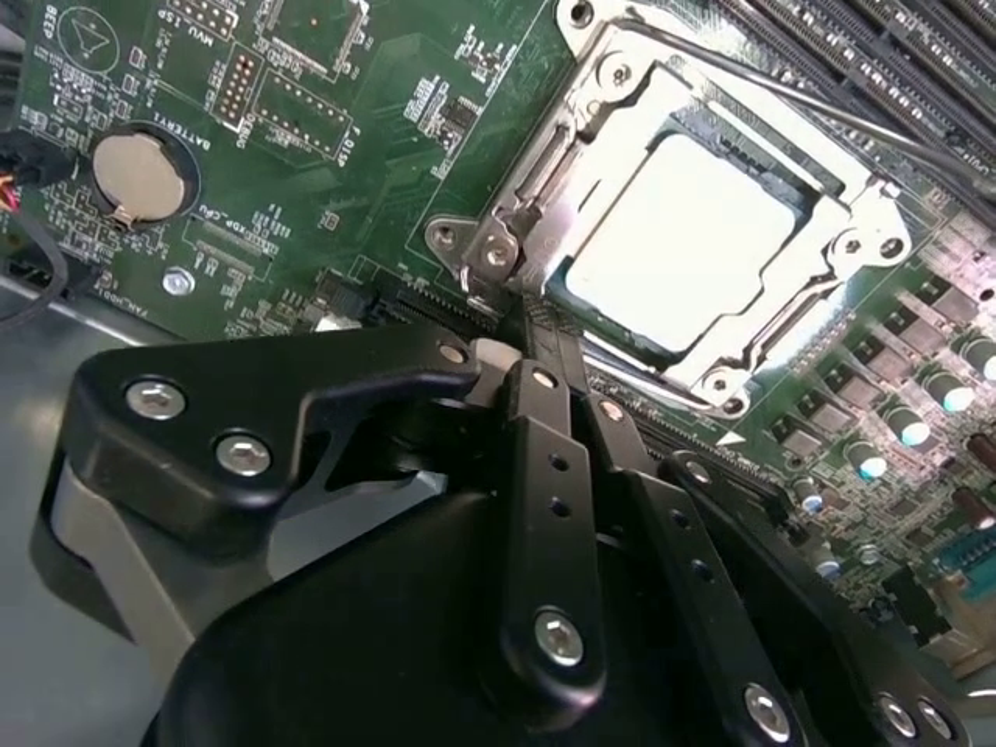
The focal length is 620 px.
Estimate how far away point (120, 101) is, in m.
0.135
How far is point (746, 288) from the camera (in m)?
0.150
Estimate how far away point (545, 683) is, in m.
0.057
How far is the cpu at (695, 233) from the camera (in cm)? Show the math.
Actual size ≈ 4.3 cm
Opposite edges: (628, 328), (740, 171)
Apparent size = √((740 − 628)² + (328 − 171)²) = 193 px
Distance from the camera = focal length × actual size / apparent size = 620 × 4.3 / 193 = 13.8 cm
